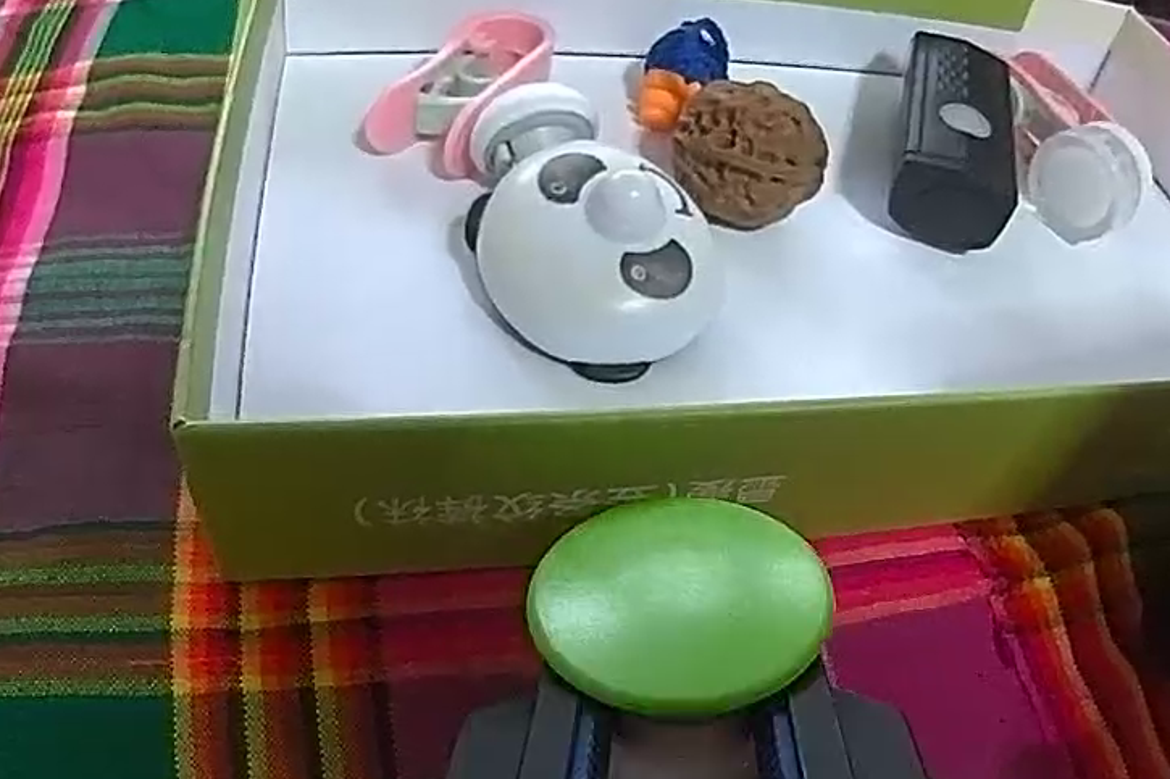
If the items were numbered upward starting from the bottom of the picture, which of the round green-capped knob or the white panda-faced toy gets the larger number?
the white panda-faced toy
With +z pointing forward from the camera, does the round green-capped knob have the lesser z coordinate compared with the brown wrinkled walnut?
yes
